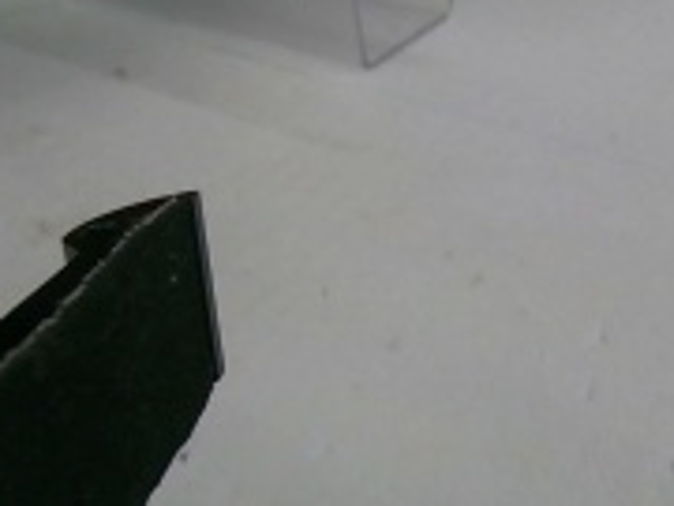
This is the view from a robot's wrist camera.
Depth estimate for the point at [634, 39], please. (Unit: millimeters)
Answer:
336 mm
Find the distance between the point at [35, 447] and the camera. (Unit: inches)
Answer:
2.8 in
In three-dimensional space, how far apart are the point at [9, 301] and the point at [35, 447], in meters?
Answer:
0.213 m
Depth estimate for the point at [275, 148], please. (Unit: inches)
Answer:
12.4 in
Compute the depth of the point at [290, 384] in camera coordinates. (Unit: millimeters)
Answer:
223 mm
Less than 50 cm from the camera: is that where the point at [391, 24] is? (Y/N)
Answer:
Y
